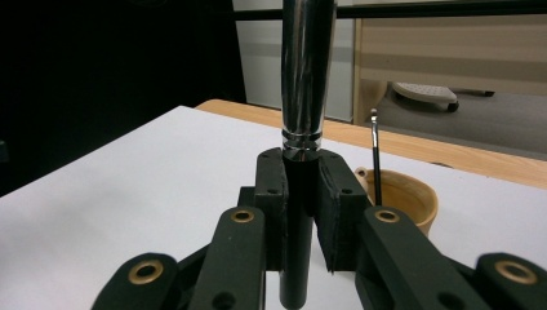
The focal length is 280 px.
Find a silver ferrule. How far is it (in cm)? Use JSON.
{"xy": [302, 29], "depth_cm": 6.2}
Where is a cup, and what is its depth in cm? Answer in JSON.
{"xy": [409, 195], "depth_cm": 25.8}
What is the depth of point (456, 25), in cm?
113.2
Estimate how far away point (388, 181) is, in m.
0.265
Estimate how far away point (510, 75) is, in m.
1.119
